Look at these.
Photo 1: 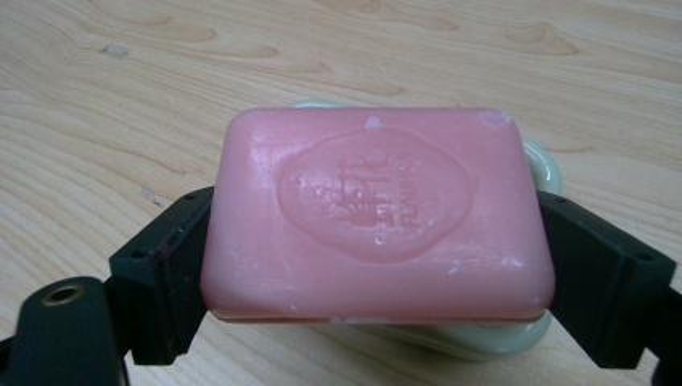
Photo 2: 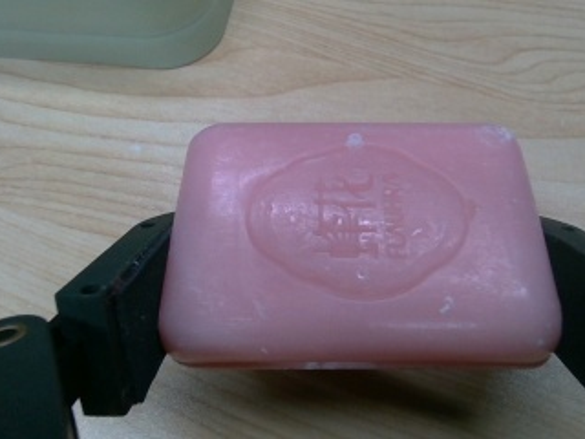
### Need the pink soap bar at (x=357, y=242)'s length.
7.0 cm

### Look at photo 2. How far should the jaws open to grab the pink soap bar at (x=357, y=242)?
4.7 cm

